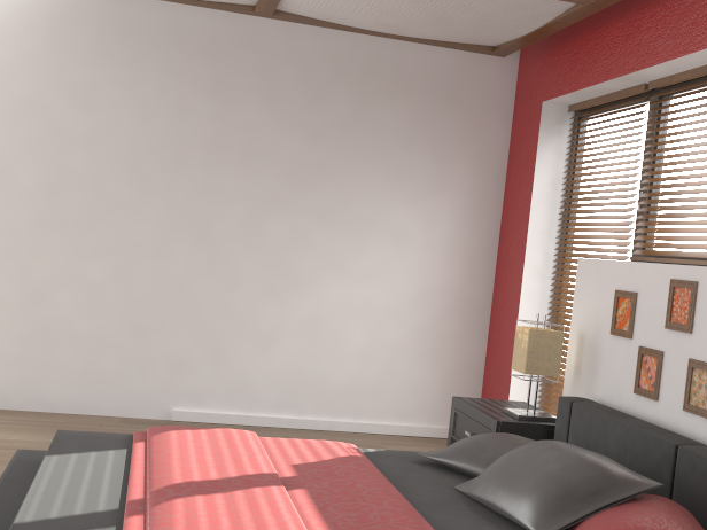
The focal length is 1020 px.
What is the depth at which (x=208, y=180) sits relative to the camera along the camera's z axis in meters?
6.06

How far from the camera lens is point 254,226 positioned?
241 inches

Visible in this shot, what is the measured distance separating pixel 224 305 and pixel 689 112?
2893 millimetres

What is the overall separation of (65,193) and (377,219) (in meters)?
1.82

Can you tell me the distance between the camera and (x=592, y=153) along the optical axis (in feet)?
18.7

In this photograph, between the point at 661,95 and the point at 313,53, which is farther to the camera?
the point at 313,53

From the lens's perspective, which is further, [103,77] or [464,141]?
[464,141]

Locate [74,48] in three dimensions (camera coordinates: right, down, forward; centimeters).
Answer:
(-158, -122, 590)

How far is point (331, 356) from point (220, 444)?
254 centimetres

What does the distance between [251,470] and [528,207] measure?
3118mm

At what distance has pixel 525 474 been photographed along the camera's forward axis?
3.25 m

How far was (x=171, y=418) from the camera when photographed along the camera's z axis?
239 inches

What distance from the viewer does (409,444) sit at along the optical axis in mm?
6049

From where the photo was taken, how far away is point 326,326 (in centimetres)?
622

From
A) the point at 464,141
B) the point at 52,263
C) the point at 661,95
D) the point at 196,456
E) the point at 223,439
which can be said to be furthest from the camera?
the point at 464,141

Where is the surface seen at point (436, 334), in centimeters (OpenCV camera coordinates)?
(52, 44, 636)

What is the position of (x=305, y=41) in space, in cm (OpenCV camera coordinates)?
(-28, -133, 614)

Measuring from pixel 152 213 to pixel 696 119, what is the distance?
122 inches

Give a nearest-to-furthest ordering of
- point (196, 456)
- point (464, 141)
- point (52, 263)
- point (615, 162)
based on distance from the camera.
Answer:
point (196, 456), point (615, 162), point (52, 263), point (464, 141)

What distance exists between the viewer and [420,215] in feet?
20.7

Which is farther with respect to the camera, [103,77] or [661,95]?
[103,77]

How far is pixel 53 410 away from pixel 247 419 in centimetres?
110

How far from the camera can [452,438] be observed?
518 centimetres
